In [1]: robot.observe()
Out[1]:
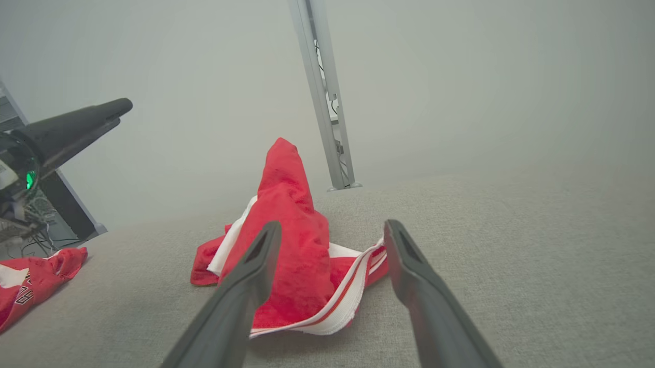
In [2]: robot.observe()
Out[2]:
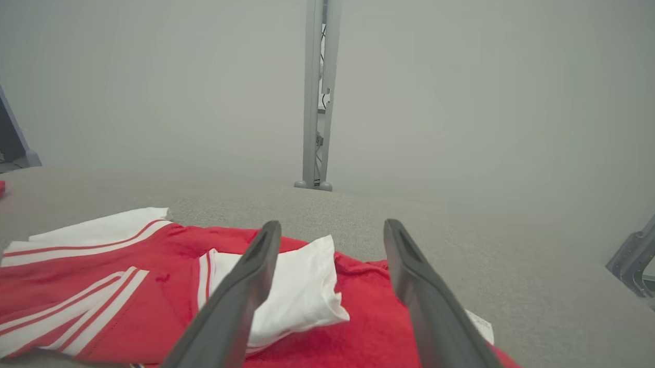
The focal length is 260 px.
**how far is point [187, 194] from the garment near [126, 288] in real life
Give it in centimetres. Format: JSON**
{"value_cm": 21.6}

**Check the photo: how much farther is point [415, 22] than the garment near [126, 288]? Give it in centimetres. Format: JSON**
{"value_cm": 38.6}

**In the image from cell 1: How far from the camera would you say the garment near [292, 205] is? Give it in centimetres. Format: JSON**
{"value_cm": 22.8}

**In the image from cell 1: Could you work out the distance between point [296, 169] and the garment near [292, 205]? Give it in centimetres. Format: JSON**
{"value_cm": 5.3}

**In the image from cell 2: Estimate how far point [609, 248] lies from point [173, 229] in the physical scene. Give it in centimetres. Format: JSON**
{"value_cm": 110.7}

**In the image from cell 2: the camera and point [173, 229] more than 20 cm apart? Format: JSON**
{"value": true}

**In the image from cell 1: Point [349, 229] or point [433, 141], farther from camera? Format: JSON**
{"value": "point [433, 141]"}

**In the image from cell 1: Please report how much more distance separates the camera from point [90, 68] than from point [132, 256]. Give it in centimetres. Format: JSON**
{"value_cm": 34.4}

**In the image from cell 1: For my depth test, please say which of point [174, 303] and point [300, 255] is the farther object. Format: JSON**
{"value": "point [174, 303]"}

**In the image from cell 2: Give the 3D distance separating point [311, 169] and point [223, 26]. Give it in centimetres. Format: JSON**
{"value_cm": 40.1}

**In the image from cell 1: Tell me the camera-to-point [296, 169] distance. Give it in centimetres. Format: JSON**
{"value_cm": 27.0}

